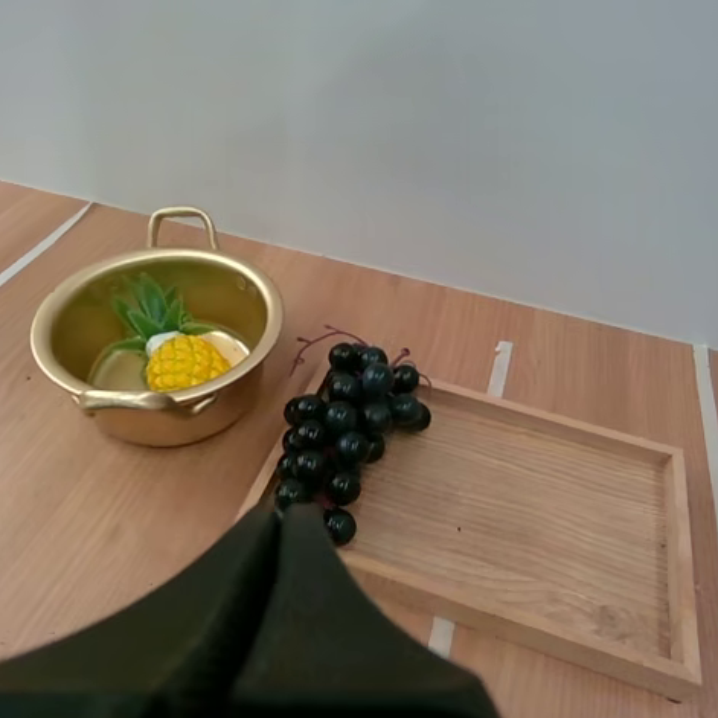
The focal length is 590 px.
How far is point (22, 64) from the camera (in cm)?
54.3
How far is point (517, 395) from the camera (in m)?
0.465
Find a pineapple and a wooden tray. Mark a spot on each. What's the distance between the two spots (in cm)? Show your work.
Pineapple: at (188, 362), depth ~ 39.3 cm
Wooden tray: at (531, 520), depth ~ 37.5 cm
Offset across the image ~ 24.5 cm
Depth offset = 39.3 - 37.5 = 1.8 cm
Total distance = sqrt(offset across the image**2 + depth offset**2) = sqrt(24.5**2 + 1.8**2) = 24.6 cm
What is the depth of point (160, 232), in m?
0.601
